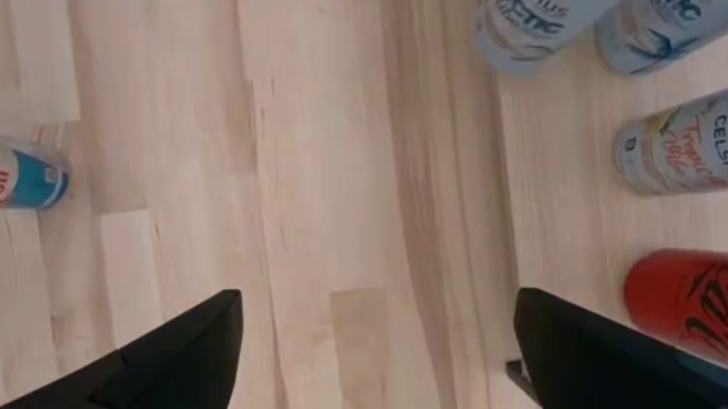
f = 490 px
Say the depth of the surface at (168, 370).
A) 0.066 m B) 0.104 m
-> A)
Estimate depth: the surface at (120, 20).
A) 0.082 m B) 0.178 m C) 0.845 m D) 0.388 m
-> D)
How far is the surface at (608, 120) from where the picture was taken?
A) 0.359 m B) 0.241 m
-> A)
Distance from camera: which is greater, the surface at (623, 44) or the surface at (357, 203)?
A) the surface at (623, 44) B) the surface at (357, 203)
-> B)
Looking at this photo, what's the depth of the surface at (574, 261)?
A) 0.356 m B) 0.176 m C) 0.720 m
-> A)
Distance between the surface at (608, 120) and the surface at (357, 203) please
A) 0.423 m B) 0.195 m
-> B)
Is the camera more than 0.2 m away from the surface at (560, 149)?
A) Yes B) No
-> A)
